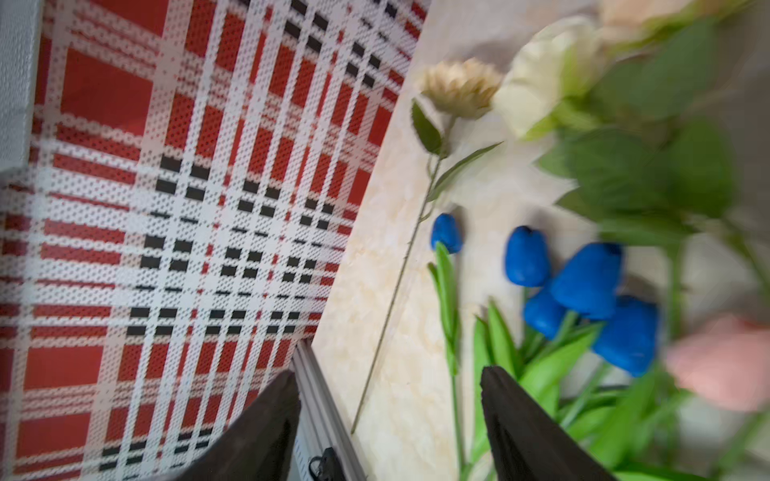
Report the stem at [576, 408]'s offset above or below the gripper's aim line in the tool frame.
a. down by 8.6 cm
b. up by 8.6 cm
a. down by 8.6 cm
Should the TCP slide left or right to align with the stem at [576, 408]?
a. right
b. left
a. right
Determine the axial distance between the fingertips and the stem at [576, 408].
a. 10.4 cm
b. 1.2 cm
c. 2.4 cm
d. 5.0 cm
d. 5.0 cm
